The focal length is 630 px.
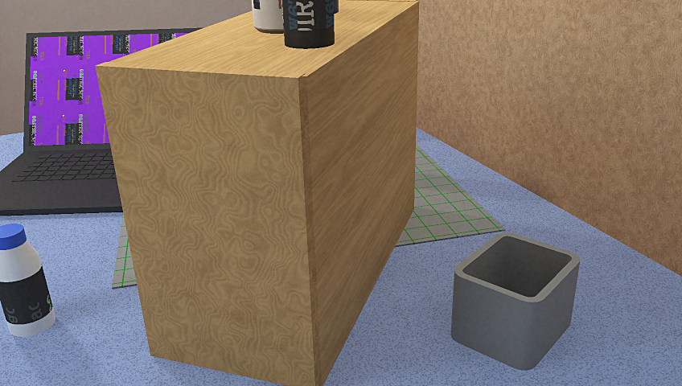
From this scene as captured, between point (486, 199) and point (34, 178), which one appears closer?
point (486, 199)

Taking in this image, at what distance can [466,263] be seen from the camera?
59.9cm

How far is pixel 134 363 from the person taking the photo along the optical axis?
0.592 m

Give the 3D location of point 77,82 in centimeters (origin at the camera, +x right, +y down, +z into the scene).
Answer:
(-45.9, -19.3, 109.8)

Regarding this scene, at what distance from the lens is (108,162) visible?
40.38 inches

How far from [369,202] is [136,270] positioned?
232 mm

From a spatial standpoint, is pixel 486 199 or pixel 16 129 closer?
pixel 486 199

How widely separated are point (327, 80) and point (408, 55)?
279 millimetres

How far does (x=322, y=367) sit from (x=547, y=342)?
0.210 m

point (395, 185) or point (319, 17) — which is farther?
point (395, 185)

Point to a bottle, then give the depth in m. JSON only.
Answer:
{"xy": [22, 285], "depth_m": 0.613}

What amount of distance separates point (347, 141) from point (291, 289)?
0.135 m

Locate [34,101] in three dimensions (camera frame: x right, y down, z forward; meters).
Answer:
(-0.532, -0.158, 1.094)

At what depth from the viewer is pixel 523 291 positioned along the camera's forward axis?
0.657 metres

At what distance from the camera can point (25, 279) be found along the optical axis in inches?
24.13

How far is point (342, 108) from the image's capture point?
0.520 meters

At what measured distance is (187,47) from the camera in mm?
540

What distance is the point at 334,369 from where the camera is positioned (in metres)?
0.578
